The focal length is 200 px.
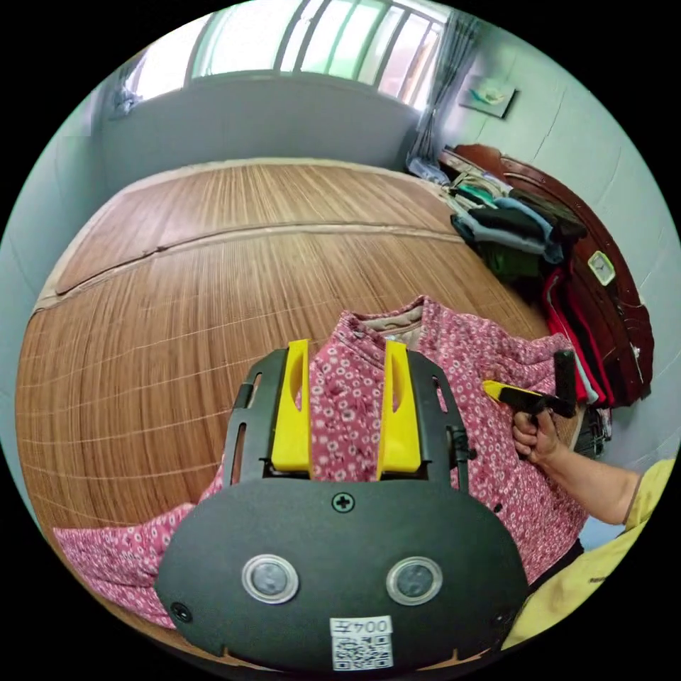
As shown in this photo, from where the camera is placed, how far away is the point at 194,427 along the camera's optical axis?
187mm

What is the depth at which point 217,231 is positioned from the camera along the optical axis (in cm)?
35.9

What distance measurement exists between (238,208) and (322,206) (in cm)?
23.9

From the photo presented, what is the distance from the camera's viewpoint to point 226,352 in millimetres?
244

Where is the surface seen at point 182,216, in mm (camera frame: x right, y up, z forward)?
(-443, 362, 373)

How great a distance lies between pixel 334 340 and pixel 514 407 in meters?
0.350

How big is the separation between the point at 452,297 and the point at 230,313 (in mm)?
458

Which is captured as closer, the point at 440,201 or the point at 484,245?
the point at 484,245

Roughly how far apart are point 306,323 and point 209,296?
0.551 feet

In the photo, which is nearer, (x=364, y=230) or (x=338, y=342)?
(x=338, y=342)

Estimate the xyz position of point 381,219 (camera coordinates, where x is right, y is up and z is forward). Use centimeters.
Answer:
(12.0, 39.3, 53.7)

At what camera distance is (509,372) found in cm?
31.5

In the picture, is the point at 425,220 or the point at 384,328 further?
the point at 425,220

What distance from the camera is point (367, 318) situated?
30.0cm

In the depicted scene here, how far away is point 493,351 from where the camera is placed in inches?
12.75

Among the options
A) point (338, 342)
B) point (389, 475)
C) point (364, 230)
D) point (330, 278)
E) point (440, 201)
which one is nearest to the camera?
point (389, 475)

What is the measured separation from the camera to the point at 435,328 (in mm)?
315

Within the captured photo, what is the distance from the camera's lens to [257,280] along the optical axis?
1.025ft

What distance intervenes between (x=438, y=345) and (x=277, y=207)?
525 mm

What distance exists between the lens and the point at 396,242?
479 millimetres

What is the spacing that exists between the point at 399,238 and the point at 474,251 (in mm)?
389

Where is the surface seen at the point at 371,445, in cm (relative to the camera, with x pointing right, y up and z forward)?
(3.0, -10.4, 19.9)

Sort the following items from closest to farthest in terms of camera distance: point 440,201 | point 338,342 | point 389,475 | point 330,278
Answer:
point 389,475
point 338,342
point 330,278
point 440,201
